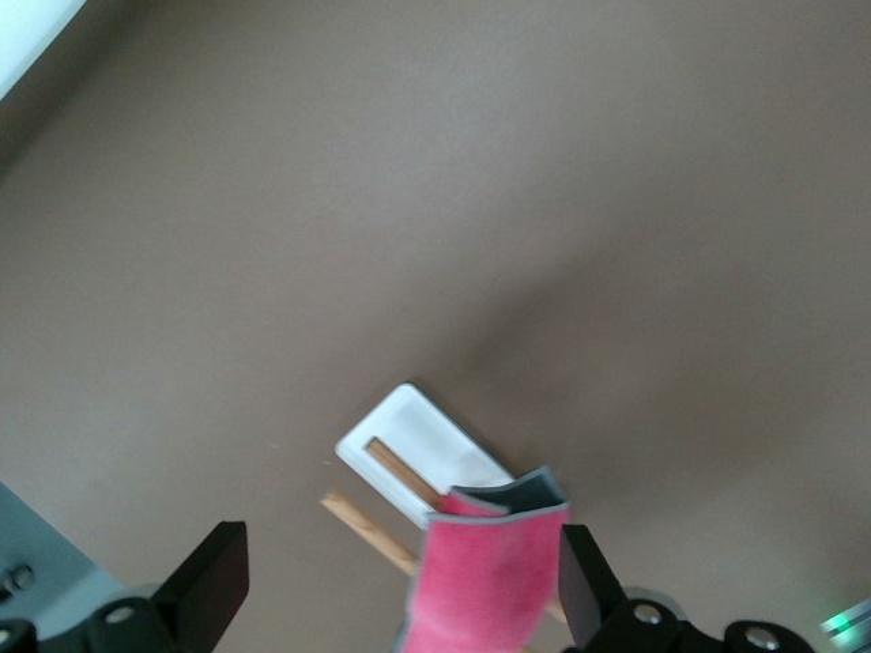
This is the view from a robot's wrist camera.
Is the towel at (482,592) on the left or right of the gripper as seen in the photo?
right
My camera shows the towel; should I move up or down in this frame to point straight at it?
down
what's the forward distance to the towel from the fingertips along the gripper's axis
approx. 23.1 centimeters
